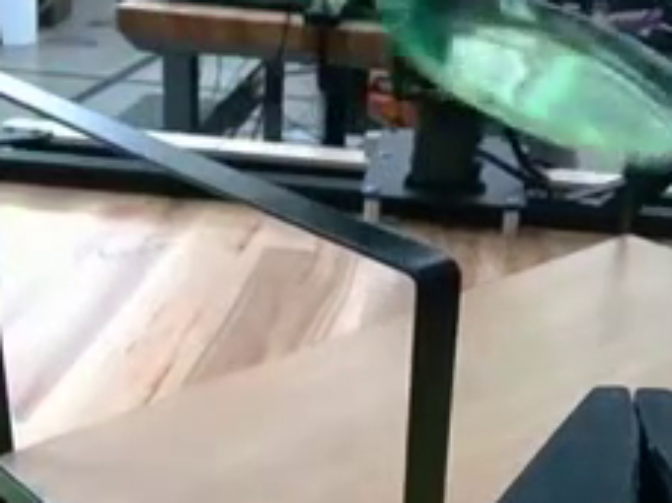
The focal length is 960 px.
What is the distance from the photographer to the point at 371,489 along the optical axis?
34.6cm

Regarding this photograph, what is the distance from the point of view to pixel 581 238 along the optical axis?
732 millimetres

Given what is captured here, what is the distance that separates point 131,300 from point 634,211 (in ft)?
1.28

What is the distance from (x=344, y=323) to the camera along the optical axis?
1.928 feet

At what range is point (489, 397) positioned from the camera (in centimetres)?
41.0

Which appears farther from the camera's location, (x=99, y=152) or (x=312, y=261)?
(x=99, y=152)

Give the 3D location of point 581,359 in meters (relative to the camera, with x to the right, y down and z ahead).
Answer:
(0.117, 0.052, 0.445)

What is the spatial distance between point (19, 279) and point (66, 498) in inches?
12.13

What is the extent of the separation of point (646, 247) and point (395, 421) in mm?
277

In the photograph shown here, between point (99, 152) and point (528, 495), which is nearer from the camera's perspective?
point (528, 495)

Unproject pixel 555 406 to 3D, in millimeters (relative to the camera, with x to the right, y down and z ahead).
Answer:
(94, 67, 403)

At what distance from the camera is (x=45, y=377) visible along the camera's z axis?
1.705ft

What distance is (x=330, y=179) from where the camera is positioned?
810 mm

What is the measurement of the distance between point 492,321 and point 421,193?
0.900 feet

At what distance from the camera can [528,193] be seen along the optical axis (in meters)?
0.76

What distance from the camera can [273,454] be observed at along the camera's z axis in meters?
0.37

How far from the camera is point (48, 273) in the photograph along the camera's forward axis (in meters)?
0.64

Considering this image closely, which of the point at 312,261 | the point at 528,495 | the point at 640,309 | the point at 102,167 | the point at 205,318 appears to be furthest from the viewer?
the point at 102,167

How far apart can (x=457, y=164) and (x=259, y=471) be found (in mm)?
439

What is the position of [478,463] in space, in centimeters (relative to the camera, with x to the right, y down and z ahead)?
(5.4, 8.0, 36.0)

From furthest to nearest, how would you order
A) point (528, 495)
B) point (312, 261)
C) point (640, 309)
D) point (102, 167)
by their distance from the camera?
1. point (102, 167)
2. point (312, 261)
3. point (640, 309)
4. point (528, 495)

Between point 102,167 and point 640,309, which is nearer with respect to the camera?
point 640,309

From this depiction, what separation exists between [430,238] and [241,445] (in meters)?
0.37
